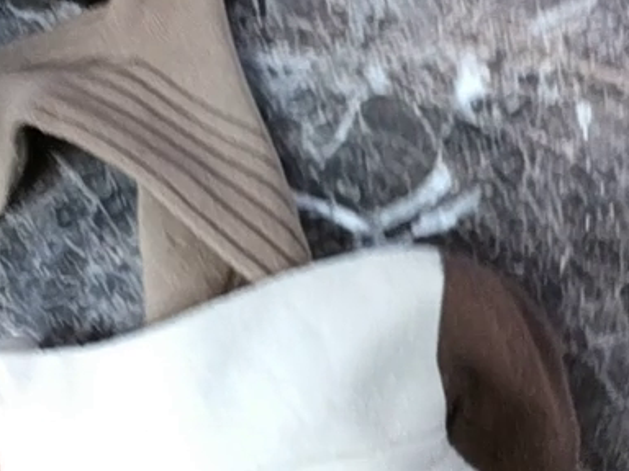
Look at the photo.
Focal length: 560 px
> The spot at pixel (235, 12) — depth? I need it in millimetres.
The spot at pixel (235, 12) lies at roughly 162mm from the camera.
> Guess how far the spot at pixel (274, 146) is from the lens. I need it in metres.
In camera coordinates, the spot at pixel (274, 146) has a depth of 0.151m.
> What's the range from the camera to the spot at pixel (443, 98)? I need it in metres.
In this image, the depth of the spot at pixel (443, 98) is roughly 0.139m.
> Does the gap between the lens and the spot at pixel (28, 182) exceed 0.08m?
yes
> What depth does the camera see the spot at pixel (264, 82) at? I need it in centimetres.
In this image, the depth of the spot at pixel (264, 82) is roughly 15.5cm.
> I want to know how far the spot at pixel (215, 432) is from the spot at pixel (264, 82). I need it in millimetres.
The straight-line distance between the spot at pixel (215, 432) and the spot at pixel (264, 82) is 95mm.
